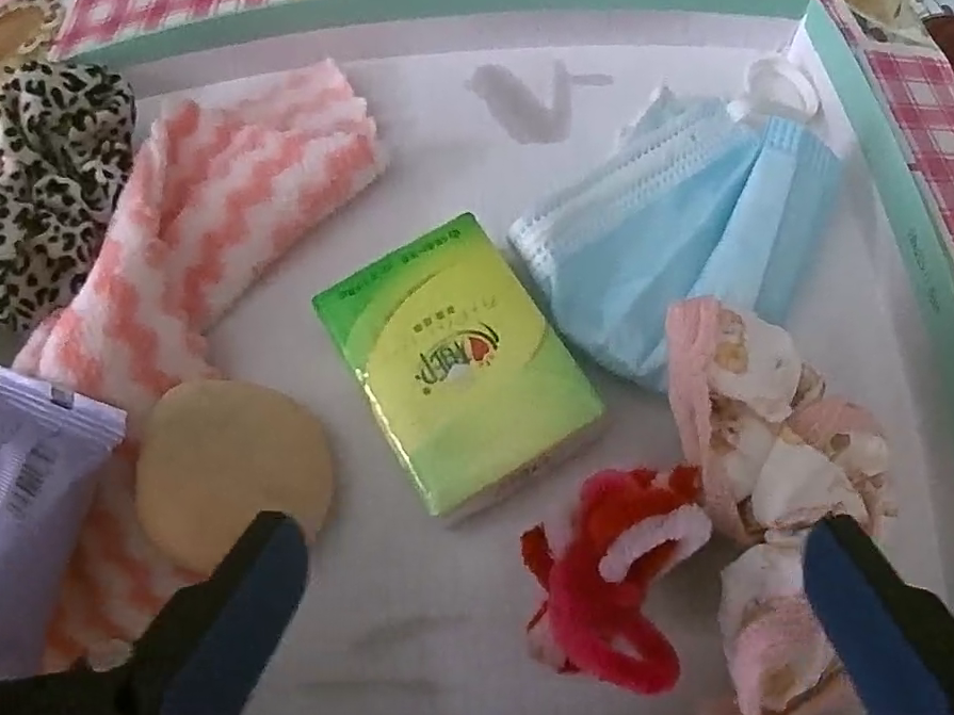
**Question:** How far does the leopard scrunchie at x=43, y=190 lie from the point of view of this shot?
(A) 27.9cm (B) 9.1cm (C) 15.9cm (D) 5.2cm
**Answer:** C

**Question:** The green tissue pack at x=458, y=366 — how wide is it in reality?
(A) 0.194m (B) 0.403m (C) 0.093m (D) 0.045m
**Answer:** D

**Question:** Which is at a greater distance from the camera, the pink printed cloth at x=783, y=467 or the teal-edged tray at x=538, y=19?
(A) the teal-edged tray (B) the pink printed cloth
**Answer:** A

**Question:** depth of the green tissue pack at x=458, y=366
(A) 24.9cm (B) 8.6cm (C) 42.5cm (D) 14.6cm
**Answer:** D

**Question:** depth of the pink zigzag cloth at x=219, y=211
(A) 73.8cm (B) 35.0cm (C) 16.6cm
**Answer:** C

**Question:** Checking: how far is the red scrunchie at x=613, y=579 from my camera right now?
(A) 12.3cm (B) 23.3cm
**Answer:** A

